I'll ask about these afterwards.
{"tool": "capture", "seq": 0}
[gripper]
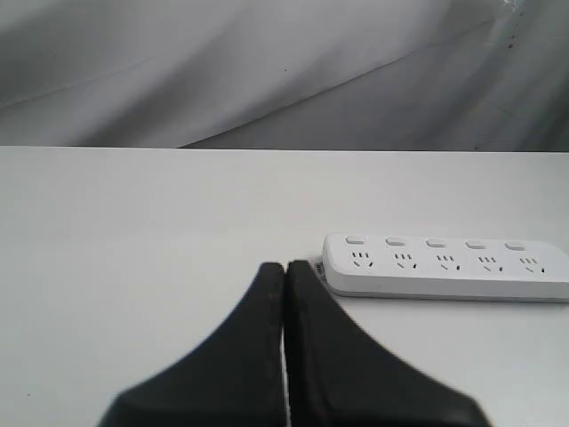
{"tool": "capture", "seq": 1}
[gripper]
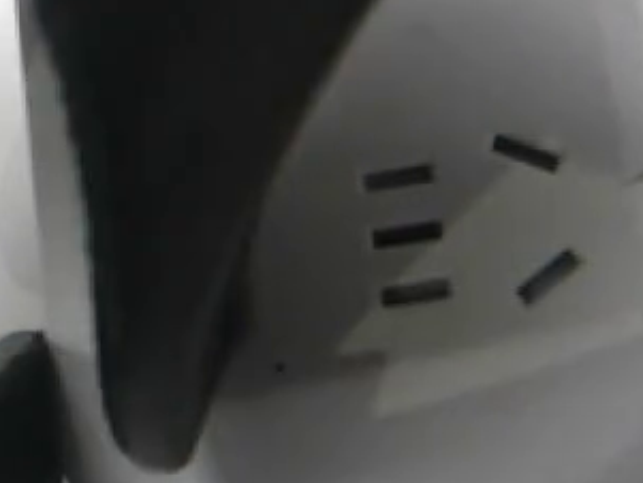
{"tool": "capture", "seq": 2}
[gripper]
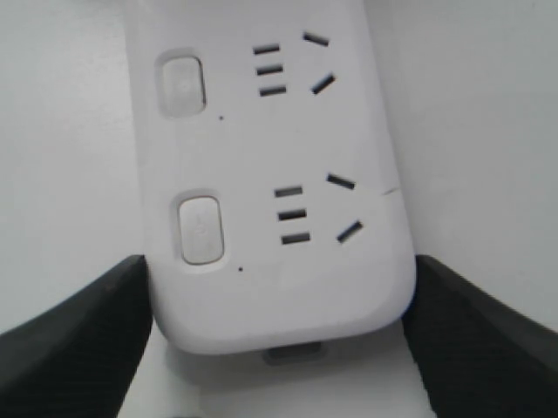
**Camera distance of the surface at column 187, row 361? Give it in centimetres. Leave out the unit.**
13.7

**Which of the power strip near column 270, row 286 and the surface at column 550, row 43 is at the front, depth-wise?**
power strip near column 270, row 286

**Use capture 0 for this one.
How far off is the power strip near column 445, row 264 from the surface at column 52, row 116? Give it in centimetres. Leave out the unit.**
78.1

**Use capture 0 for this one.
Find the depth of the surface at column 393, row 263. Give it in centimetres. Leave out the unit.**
39.4

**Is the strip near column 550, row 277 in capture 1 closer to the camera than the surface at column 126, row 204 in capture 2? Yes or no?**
Yes.

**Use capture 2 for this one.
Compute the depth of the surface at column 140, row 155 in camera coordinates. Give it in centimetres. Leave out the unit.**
11.7

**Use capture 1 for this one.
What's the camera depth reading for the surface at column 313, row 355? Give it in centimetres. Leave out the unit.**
10.8

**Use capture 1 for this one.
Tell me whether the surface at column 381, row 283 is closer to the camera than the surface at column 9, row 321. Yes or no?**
Yes.

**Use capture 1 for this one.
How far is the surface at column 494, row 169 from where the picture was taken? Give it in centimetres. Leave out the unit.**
10.9

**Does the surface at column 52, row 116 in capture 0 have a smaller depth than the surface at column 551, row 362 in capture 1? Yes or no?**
No.

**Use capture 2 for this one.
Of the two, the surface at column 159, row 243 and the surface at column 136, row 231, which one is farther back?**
surface at column 136, row 231

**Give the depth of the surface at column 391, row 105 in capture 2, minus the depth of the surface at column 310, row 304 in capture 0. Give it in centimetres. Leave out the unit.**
6.0

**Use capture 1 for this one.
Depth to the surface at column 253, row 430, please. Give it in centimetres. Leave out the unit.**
10.8

